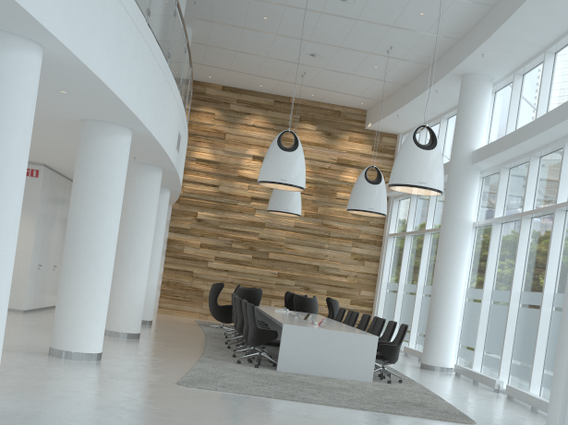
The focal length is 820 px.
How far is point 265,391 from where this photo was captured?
9.90 meters

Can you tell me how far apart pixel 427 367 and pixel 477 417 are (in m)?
6.34

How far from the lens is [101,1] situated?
814 cm

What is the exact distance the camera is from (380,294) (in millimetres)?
23558

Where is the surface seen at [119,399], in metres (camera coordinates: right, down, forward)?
(-1.61, 1.84, 8.03)

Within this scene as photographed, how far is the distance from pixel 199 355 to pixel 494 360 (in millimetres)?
5616

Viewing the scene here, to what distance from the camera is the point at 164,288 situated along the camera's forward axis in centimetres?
2346

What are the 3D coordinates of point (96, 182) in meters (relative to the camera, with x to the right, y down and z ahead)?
(-2.40, -0.37, 10.83)

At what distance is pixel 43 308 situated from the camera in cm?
1892

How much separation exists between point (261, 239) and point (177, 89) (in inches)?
424

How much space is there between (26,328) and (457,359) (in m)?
8.76

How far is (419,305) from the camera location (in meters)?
20.5

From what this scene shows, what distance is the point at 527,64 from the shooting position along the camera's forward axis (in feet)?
50.8

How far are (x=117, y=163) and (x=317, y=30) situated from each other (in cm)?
795

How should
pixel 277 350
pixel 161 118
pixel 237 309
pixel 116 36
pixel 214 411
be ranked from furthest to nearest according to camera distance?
pixel 277 350 > pixel 237 309 > pixel 161 118 > pixel 116 36 > pixel 214 411

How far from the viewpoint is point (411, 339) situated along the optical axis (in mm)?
20389

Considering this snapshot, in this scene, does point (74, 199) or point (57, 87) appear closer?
point (57, 87)

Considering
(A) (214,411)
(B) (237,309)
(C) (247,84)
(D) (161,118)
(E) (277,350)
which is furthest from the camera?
(C) (247,84)

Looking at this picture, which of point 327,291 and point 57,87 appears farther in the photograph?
point 327,291

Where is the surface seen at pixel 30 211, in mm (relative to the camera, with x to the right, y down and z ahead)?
(-5190, 11, 17317)

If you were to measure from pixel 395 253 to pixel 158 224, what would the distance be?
7719 mm

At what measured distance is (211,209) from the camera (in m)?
23.8

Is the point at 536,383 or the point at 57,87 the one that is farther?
the point at 536,383
